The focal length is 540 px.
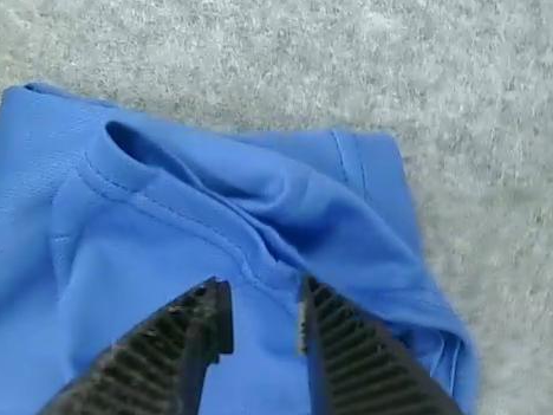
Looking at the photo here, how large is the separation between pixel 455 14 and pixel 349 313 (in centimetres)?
14.2

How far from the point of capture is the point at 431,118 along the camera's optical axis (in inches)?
8.15

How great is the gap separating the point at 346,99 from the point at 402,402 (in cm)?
13.8

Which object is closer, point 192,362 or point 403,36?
point 192,362

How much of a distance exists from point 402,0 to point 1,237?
166mm

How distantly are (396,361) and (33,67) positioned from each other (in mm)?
179

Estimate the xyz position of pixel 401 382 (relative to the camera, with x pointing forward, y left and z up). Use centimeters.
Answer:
(9.6, -2.2, -3.1)

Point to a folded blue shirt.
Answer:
(138, 239)

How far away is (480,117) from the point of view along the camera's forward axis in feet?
0.679

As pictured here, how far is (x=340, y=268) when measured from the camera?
17.5 centimetres

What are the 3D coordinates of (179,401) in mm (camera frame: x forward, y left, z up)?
(95, 17, -34)

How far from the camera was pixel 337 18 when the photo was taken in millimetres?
209

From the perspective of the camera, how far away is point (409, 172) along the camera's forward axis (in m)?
0.206

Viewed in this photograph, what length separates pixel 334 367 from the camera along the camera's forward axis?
0.101 meters

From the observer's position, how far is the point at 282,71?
20.8cm

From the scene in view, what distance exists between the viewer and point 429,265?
0.205 metres

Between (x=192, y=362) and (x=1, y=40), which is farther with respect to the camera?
(x=1, y=40)
